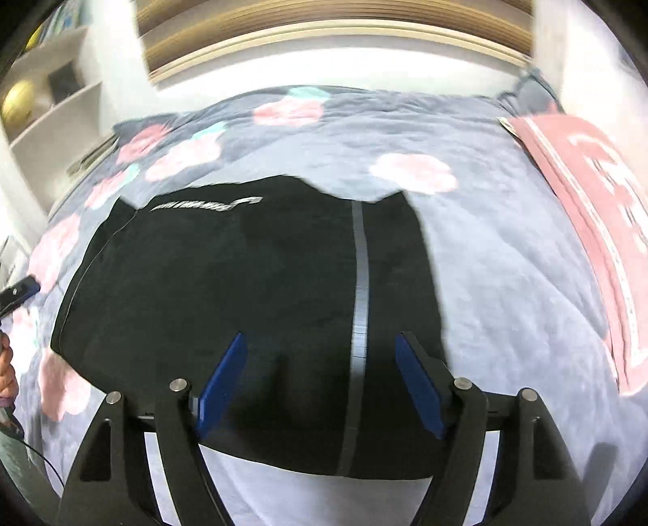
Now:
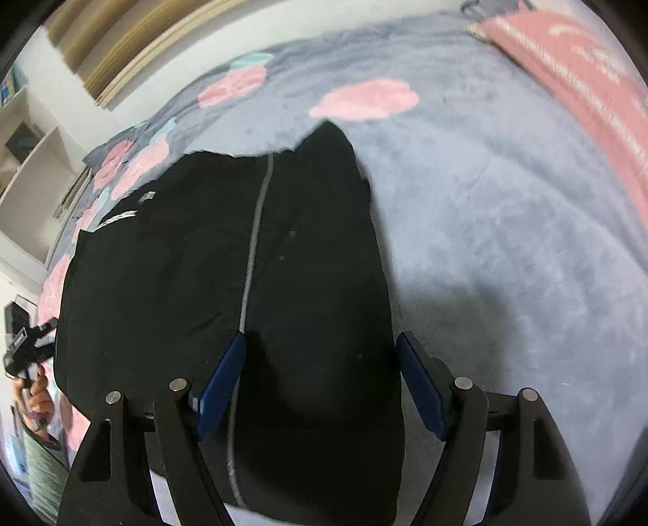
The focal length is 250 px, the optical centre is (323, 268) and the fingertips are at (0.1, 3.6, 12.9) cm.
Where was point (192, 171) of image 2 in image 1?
[297, 193]
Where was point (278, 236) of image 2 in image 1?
[381, 270]
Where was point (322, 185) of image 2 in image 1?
[408, 243]
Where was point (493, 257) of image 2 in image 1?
[493, 309]
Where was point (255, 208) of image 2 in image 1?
[355, 243]
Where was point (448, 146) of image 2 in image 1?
[474, 229]
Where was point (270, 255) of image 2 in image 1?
[378, 281]
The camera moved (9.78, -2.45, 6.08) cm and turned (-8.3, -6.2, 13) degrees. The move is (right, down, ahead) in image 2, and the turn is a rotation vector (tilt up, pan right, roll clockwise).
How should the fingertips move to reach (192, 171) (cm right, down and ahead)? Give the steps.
In image 1: (297, 193)
Lens distortion: too large to triangulate
Estimated depth ≈ 18.4 cm
Right of the camera ≈ -11.4 cm
Down from the camera ≈ -8.4 cm
From the fingertips = (right, down, depth) − fingertips = (-11.4, -8.4, 18.4) − (0.1, 3.6, 12.9) = (-11.5, -12.0, 5.5) cm
Between the fingers? no
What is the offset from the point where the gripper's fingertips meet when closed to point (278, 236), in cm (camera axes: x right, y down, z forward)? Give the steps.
In image 1: (381, 270)
Lens distortion: small
Corrected for the turn = (381, 270) rotated by (8.3, 6.2, -13) degrees = (406, 216)
Parallax in x = 406 − 278 = 128 px
Pixels from centre = 406 − 323 = 83 px
Depth = (focal length × move right − pixels from centre × move ahead) ÷ parallax = (250 × 9.78 − 83 × 6.08) ÷ 128 = (2445 − 504.64) ÷ 128 = 1940.36 ÷ 128 = 15.2 cm
Right of the camera = (x − centre x) × depth ÷ focal length = (278 − 323) × 15.2 ÷ 250 = -2.7 cm
Down from the camera = (y − centre y) × depth ÷ focal length = (236 − 268) × 15.2 ÷ 250 = -1.9 cm
From the fingertips = (right, down, depth) − fingertips = (-2.7, -1.9, 15.2) − (0.1, 3.6, 12.9) = (-2.8, -5.5, 2.3) cm
Between the fingers? no
